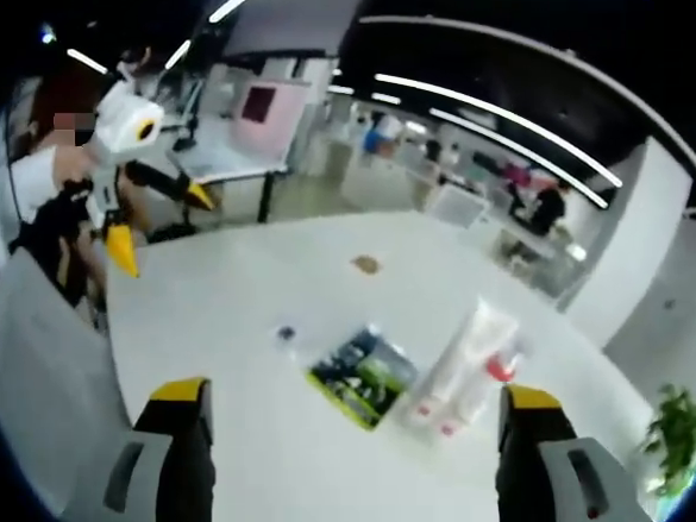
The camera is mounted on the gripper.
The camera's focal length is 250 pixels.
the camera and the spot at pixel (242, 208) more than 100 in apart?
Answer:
No.
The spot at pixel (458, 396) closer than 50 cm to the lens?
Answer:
Yes.
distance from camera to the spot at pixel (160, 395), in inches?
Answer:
2.7 in.
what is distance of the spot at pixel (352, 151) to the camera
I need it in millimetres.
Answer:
2783 mm.
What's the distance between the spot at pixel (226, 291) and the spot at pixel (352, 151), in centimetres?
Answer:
275.4 cm.
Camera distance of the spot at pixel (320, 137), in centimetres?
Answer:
322.8 cm.
